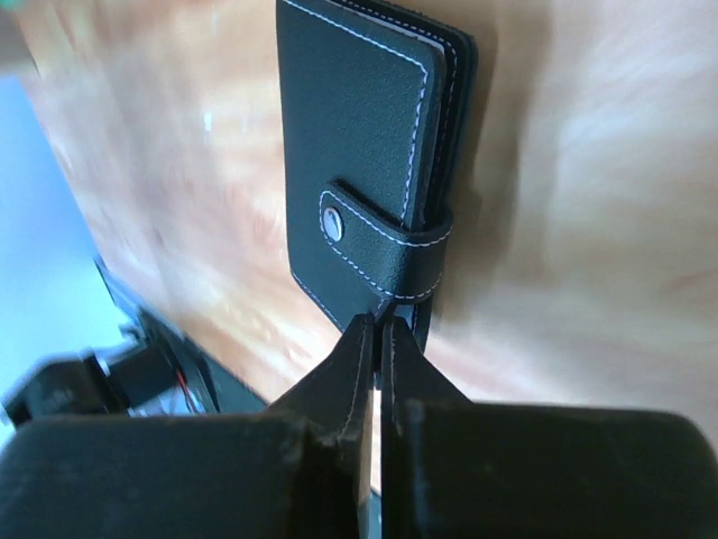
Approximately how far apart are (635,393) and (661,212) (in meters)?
0.049

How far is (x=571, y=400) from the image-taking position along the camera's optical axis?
135mm

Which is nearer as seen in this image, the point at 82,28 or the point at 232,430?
the point at 232,430

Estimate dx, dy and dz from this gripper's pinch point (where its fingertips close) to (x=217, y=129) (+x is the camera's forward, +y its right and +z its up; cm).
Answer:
(8.7, -6.8, 8.5)

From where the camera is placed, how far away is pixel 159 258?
446mm

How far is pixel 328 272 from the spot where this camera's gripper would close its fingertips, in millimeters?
22

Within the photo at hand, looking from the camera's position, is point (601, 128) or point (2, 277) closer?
point (601, 128)

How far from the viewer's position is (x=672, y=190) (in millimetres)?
91

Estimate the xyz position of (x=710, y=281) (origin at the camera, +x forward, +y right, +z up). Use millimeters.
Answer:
(93, 70, -2)

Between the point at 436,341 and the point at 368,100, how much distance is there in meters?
0.092

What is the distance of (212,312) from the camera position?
0.387 metres

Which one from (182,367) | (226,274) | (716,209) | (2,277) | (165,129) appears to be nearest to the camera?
(716,209)

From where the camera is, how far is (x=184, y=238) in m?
0.359

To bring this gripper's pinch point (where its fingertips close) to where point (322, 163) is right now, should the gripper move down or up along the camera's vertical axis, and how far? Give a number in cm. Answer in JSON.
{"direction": "up", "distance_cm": 4.9}

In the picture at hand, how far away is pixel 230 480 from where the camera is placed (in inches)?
1.24

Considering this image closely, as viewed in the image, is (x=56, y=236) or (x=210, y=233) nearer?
(x=210, y=233)

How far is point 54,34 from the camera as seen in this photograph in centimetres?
39.1

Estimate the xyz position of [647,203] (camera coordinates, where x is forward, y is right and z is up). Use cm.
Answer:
(9.6, 5.9, 1.3)

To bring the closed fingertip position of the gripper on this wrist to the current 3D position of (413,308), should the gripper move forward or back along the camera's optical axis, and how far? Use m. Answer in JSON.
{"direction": "back", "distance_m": 0.019}

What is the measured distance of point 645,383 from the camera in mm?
114

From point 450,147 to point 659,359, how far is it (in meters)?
0.069

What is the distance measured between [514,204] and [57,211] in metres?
0.763

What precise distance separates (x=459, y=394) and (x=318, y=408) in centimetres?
2.5

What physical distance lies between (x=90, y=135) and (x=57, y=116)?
0.123 metres

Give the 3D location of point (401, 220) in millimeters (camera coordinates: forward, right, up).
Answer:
(118, 10, 12)

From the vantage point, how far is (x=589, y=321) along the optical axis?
11.9cm

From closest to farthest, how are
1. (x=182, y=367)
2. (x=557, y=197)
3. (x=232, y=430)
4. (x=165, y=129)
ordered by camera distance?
(x=232, y=430) → (x=557, y=197) → (x=165, y=129) → (x=182, y=367)
